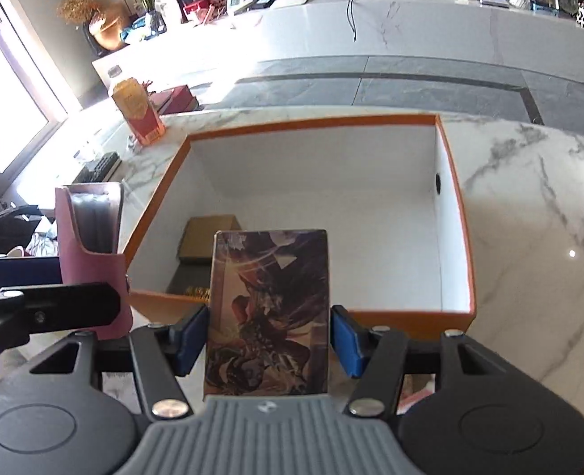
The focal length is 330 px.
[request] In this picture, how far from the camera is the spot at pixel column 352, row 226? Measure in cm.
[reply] 39.0
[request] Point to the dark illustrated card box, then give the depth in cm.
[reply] column 269, row 311, 13.4 cm
